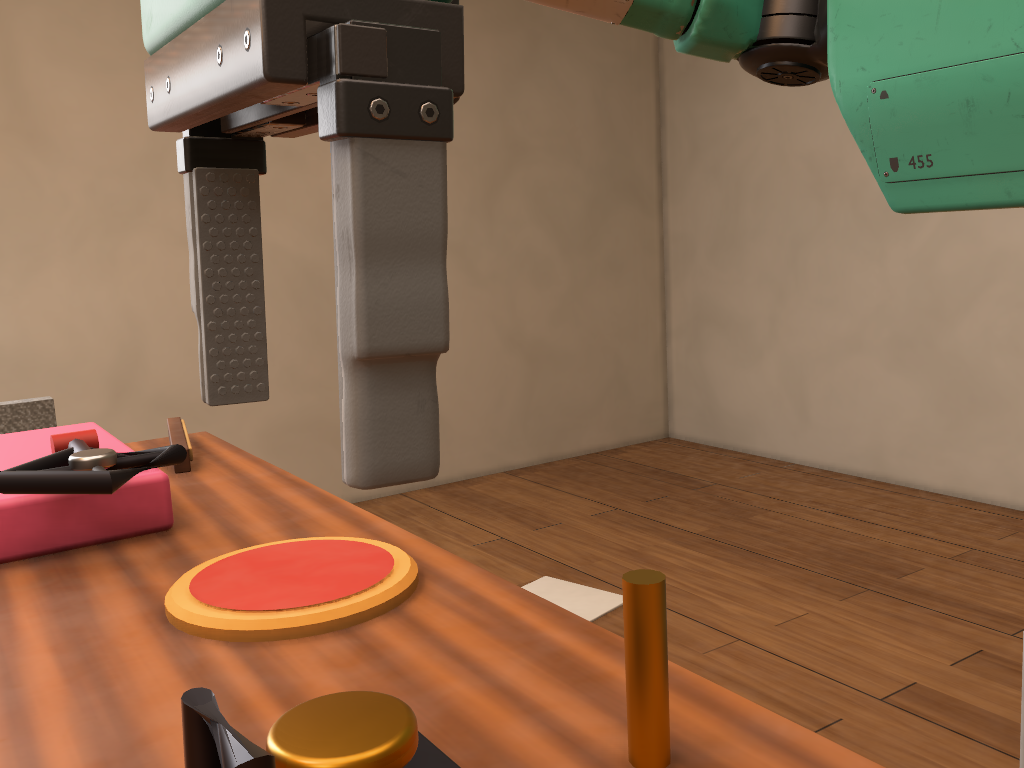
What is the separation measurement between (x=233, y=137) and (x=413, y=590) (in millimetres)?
439

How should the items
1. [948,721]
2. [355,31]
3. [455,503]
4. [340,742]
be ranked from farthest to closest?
[455,503] → [948,721] → [340,742] → [355,31]

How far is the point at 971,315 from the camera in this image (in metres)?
3.36

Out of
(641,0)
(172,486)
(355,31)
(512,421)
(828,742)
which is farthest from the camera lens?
(512,421)

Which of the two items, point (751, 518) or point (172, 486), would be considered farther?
point (751, 518)

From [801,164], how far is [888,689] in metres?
2.42

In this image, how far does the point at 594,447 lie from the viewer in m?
4.51

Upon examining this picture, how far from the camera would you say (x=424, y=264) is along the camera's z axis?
0.20 m

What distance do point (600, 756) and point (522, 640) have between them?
0.14 m

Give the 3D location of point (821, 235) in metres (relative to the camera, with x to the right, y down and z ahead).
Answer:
(1.263, -0.606, 3.847)

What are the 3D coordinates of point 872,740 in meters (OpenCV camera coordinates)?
(0.721, 0.713, 1.886)

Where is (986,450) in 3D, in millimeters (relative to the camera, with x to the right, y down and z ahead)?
(1698, 238, 3372)

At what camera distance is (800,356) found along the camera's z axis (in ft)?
13.17

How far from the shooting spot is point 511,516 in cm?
354.8

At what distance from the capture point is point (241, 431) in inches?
140.10

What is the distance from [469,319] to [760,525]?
59.69 inches

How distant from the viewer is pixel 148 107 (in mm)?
277

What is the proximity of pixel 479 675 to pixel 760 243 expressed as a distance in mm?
3828

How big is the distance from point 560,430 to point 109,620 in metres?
3.77

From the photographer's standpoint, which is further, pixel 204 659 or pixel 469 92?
pixel 469 92

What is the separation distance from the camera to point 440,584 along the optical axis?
0.69 metres

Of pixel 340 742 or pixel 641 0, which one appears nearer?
pixel 340 742

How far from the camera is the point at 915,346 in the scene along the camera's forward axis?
3.56 metres
